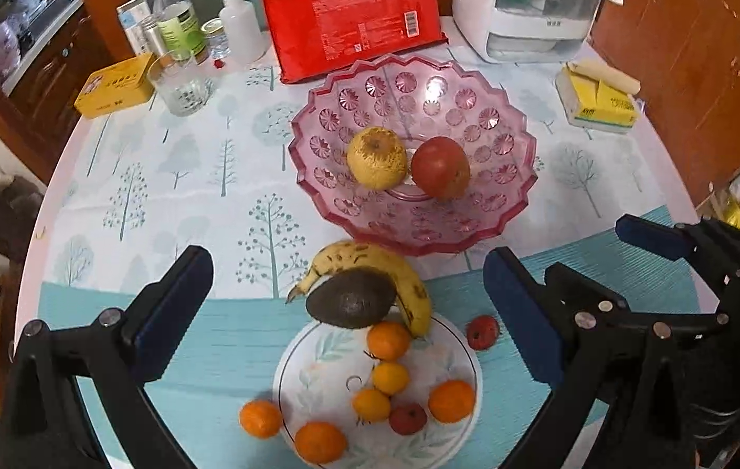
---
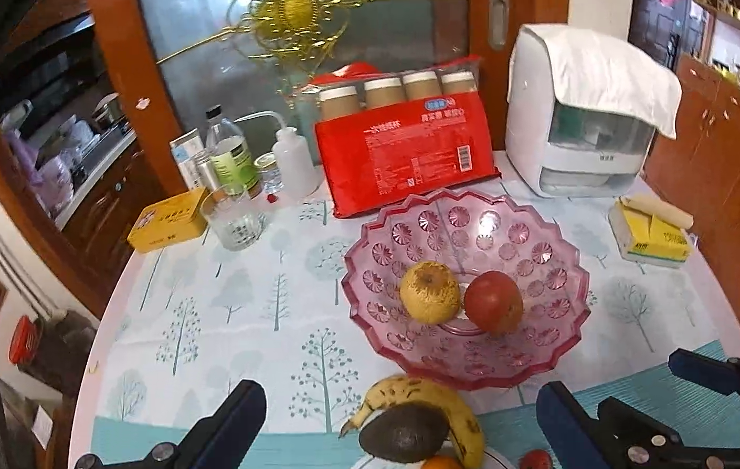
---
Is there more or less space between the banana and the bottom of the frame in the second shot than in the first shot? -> Less.
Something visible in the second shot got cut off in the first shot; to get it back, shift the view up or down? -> Up.
